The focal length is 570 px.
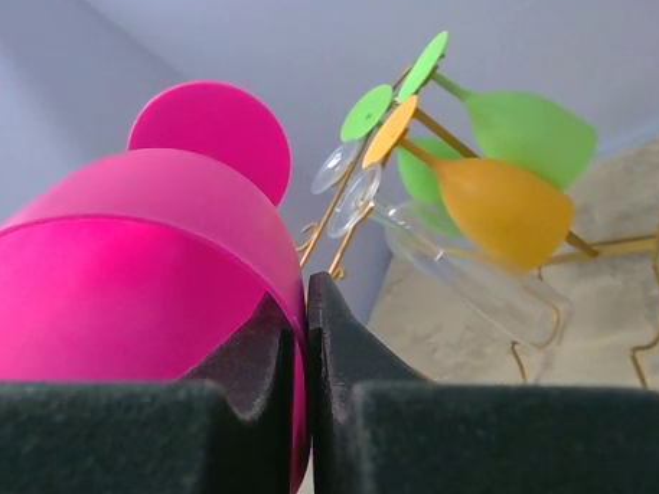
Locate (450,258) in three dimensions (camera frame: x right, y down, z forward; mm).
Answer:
(97, 9, 462)

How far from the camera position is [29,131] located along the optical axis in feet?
2.81

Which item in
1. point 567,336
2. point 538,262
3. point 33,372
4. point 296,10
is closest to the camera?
point 33,372

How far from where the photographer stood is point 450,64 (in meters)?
0.81

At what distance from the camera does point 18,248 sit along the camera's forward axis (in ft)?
0.46

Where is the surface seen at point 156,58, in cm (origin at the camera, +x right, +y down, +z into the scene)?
(-31.2, -34.0, 99.4)

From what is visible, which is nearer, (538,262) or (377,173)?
(377,173)

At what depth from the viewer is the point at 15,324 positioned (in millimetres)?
140

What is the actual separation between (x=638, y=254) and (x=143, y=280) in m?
0.63

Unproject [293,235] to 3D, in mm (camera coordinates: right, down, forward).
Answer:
(-69, -22, 1072)

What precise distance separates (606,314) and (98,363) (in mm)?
613

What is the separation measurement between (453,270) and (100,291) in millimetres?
348

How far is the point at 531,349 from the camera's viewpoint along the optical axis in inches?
27.45

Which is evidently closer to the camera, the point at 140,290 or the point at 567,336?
the point at 140,290

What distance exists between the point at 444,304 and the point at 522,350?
0.645ft

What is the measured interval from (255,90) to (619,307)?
66.9 centimetres

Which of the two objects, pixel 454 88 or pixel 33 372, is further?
pixel 454 88

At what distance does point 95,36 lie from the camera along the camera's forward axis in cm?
94.0

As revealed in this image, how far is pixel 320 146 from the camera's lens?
1.05 meters

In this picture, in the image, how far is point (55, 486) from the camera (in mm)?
31

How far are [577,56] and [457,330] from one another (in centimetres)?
40.2

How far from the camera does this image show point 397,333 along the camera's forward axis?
3.127ft

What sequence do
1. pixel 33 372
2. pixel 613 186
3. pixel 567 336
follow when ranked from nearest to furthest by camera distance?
pixel 33 372 → pixel 567 336 → pixel 613 186
